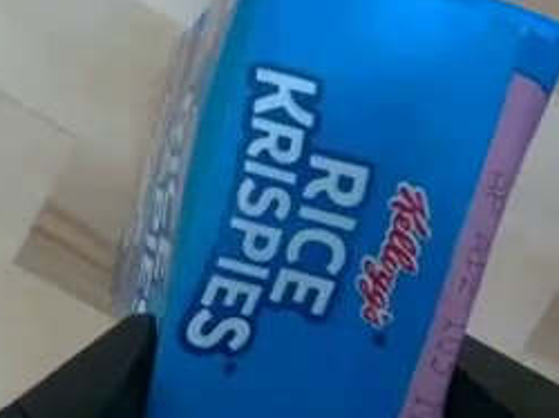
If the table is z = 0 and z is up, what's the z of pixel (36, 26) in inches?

It's 0 inches up.

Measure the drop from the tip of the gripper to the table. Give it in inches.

I'd estimate 4 inches.

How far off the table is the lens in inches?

The camera is at 9 inches.

